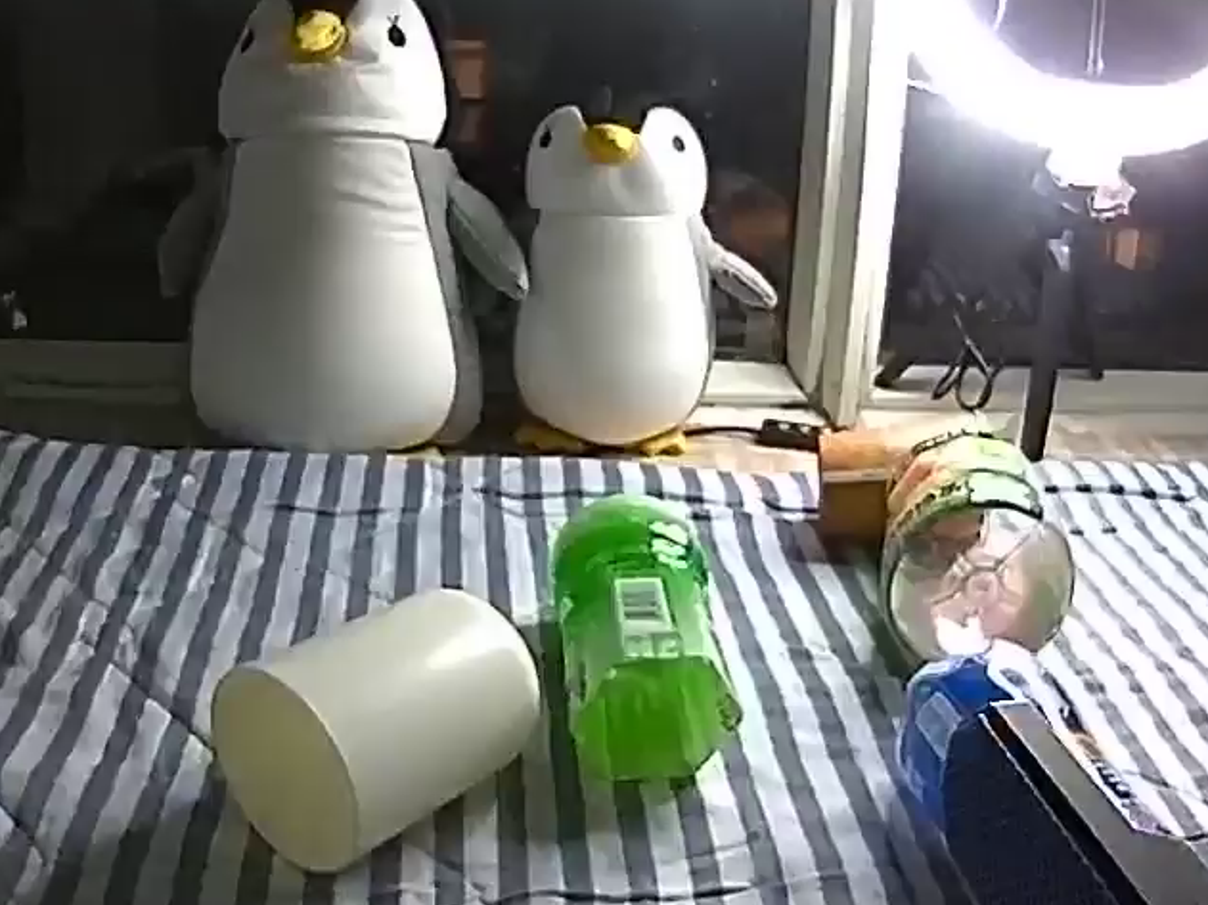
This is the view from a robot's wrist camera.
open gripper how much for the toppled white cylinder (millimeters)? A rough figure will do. 73
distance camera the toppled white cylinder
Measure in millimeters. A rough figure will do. 368
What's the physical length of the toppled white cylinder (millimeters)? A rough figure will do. 120
